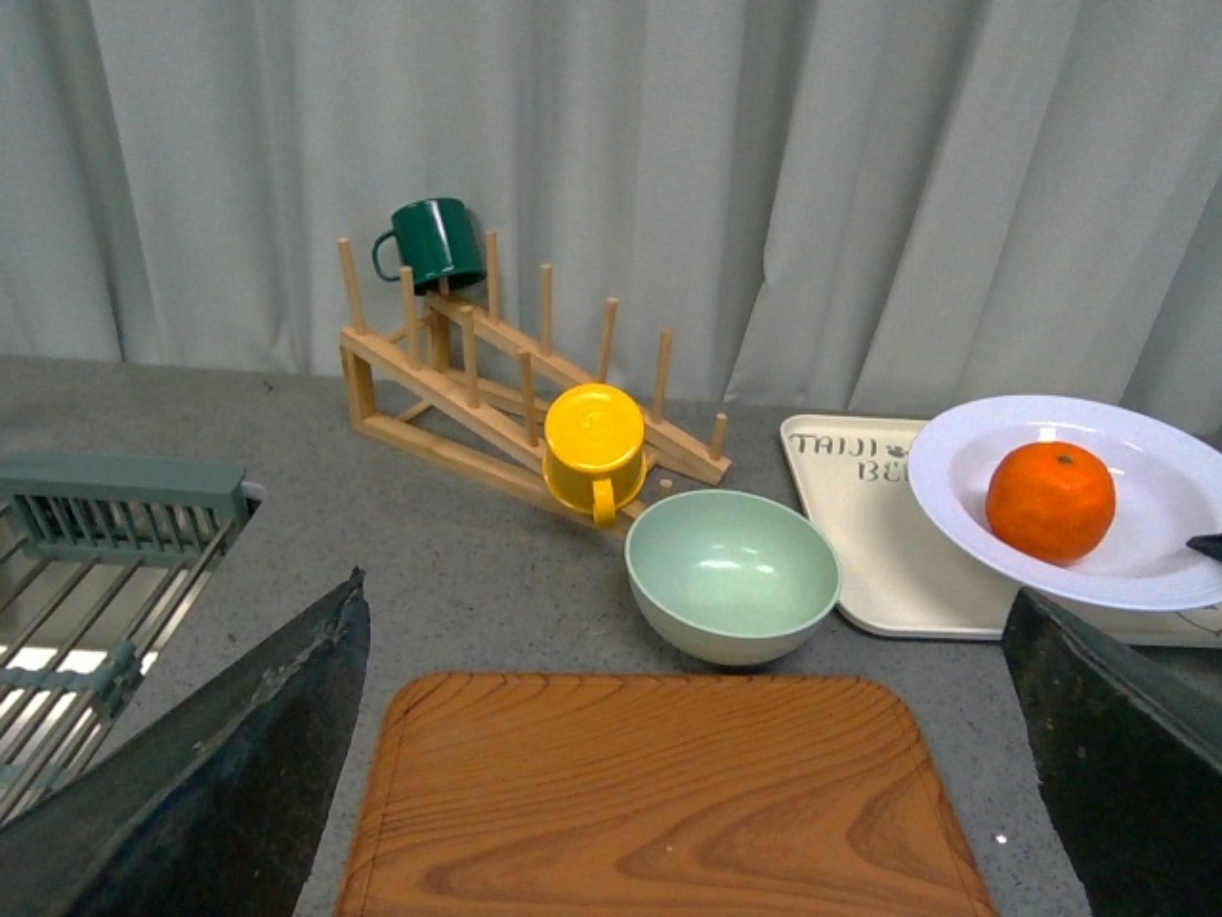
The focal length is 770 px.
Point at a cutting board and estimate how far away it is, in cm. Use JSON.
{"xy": [650, 805], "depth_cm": 38.8}
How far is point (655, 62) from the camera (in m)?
0.594
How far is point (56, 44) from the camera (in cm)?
62.4
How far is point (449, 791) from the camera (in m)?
0.386
